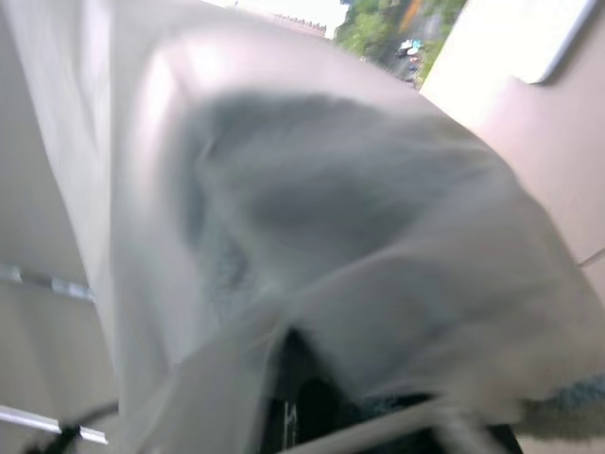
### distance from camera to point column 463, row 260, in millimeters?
Maybe 72 millimeters.

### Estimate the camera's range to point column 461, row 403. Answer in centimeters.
About 6.5 centimeters from the camera.

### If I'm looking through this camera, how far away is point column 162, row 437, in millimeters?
69 millimeters from the camera.

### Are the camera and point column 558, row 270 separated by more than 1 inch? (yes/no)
yes

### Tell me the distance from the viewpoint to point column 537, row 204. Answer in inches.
Looks like 3.2 inches.

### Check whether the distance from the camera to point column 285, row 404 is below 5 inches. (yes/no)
yes

